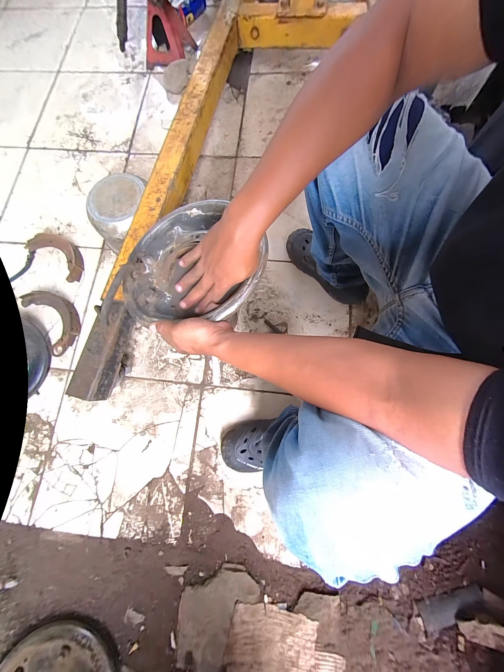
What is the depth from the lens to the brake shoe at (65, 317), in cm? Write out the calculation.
Edges: (26, 294), (63, 354)
Actual size across the line of sight ≈ 21.7 cm
Apparent size = √((63 - 26)² + (354 - 294)²) = 70 px
Focal length ≈ 230 px
Distance = focal length × actual size / apparent size = 230 × 21.7 / 70 = 71.3 cm
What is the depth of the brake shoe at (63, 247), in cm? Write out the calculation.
Edges: (28, 240), (80, 280)
Actual size across the line of sight ≈ 21.3 cm
Apparent size = √((80 - 28)² + (280 - 240)²) = 66 px
Distance = focal length × actual size / apparent size = 230 × 21.3 / 66 = 74.2 cm
